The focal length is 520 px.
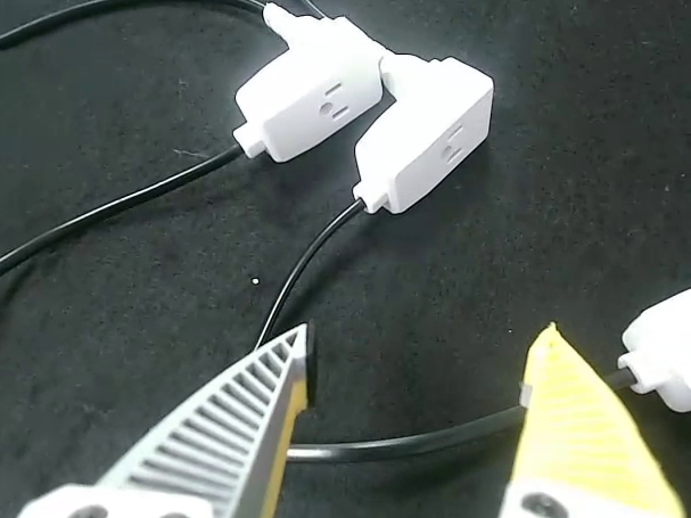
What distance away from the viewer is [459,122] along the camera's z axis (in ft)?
0.556

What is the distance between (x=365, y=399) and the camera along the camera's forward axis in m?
0.165

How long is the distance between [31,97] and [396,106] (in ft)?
0.504

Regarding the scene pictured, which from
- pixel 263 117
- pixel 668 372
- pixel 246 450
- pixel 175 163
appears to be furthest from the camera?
pixel 175 163

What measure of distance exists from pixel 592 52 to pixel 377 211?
110mm

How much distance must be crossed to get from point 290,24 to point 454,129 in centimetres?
8.0

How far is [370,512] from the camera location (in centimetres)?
15.3

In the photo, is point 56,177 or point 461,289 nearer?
point 461,289

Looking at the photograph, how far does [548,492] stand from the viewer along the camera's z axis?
7.5 cm

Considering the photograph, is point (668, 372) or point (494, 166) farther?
point (494, 166)

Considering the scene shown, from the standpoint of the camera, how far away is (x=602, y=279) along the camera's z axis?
0.575 ft

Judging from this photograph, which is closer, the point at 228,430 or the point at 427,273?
the point at 228,430

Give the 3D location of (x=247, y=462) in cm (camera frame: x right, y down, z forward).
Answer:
(-1.6, 3.4, 8.6)

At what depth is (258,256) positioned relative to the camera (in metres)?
0.184

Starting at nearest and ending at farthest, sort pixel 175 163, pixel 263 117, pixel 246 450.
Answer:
pixel 246 450 < pixel 263 117 < pixel 175 163

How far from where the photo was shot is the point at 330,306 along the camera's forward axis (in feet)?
0.576

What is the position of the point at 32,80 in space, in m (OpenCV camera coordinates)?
(-0.131, -0.075, 0.216)

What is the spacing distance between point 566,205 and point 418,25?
3.80 inches

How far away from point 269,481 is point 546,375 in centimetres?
6.0

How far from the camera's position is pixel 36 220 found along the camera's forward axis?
19.3 cm

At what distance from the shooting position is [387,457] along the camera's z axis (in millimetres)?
158

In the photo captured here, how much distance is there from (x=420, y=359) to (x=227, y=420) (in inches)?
3.41

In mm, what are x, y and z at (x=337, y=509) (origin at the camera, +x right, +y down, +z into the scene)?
(-2, 74, 154)
